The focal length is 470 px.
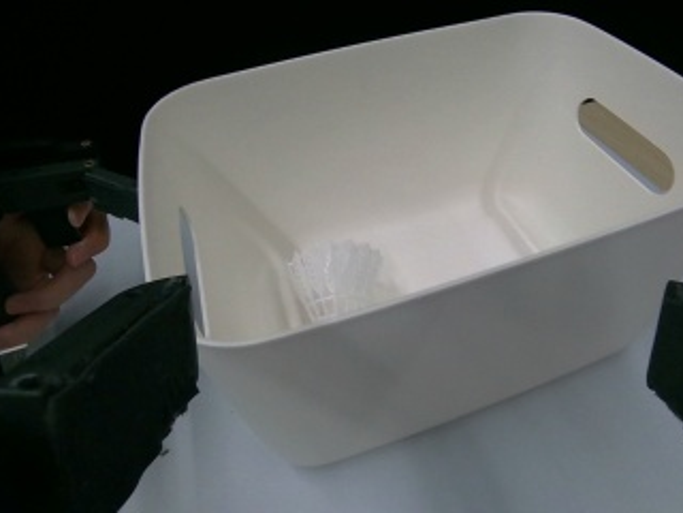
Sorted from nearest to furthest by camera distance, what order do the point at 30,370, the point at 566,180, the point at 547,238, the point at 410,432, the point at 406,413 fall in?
the point at 30,370 < the point at 406,413 < the point at 410,432 < the point at 566,180 < the point at 547,238

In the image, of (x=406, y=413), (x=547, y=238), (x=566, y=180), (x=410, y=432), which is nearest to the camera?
(x=406, y=413)

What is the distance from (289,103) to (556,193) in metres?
0.197

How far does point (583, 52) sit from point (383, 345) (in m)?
0.232

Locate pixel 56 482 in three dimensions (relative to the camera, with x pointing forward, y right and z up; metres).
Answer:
(0.056, -0.033, -0.026)

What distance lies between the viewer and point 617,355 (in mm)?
280

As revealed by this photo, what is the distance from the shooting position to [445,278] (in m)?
0.333

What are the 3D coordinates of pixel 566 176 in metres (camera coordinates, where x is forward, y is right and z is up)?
(0.310, 0.156, 0.056)

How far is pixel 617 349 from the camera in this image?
264 millimetres

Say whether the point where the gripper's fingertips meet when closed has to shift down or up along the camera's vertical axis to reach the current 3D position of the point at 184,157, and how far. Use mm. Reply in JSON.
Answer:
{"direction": "up", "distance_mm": 61}

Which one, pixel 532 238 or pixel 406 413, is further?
pixel 532 238

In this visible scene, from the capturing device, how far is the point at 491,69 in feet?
1.000

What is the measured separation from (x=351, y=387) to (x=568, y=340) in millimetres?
117

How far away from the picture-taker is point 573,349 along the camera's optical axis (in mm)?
236

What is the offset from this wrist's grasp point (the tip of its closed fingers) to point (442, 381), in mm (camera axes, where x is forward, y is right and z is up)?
(98, 29, -51)

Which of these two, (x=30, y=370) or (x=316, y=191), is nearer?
(x=30, y=370)

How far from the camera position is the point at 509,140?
0.342 metres

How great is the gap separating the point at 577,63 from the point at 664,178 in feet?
0.630

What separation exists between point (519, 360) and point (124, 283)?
0.293m

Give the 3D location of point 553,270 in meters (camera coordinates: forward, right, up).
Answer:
(0.164, 0.078, -0.005)

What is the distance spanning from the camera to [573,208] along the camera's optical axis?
311mm

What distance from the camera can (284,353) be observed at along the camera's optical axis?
153mm

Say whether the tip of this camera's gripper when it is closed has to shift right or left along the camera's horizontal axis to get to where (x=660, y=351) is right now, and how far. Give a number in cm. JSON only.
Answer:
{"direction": "right", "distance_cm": 3.8}

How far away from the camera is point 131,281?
1.206 ft

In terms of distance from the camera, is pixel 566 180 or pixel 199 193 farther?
pixel 566 180

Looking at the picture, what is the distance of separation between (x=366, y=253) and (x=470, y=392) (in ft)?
0.495

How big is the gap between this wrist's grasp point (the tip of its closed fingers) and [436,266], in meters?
0.236
